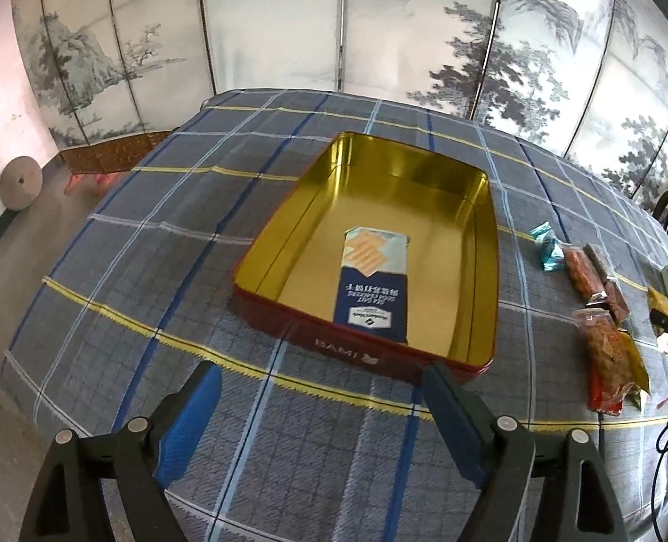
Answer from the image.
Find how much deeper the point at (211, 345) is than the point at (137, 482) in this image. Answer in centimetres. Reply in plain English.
15.7cm behind.
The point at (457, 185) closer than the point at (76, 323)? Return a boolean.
False
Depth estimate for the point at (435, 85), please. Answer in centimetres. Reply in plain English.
I'd say 81.9cm.
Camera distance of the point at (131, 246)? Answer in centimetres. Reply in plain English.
I'd say 25.7cm.
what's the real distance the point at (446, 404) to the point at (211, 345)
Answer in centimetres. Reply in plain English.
Somewhere around 17.5cm.
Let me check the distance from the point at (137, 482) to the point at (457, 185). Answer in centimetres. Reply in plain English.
I'd say 36.1cm.
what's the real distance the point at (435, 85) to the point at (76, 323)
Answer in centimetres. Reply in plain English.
About 111.6cm.
